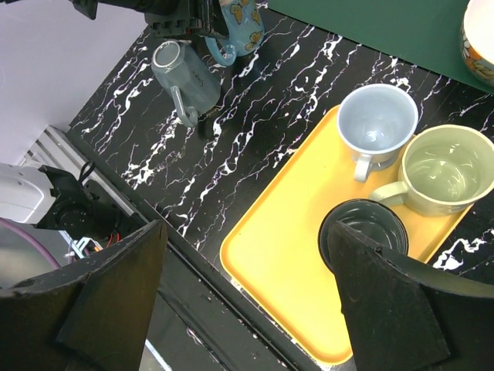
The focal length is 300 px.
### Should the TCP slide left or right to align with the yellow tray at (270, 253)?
right

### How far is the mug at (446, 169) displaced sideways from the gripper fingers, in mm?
right by 247

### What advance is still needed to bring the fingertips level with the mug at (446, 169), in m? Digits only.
0.176

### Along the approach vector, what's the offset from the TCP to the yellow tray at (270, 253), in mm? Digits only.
125

